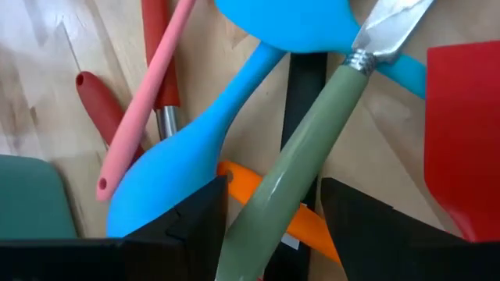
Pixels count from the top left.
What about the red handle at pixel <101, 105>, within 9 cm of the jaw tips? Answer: No
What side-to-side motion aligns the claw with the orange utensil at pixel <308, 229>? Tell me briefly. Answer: Best guess: 1.7 cm right.
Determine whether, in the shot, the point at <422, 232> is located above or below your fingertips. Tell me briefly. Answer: The point at <422, 232> appears below the fingertips in the shot.
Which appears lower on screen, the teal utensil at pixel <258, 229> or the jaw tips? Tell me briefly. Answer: In the picture, the teal utensil at pixel <258, 229> appears lower than the jaw tips.
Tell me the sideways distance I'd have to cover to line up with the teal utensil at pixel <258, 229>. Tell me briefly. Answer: Estimate: 0.8 cm left.
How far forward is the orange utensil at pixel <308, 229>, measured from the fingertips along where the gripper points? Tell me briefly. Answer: 0.6 cm more.
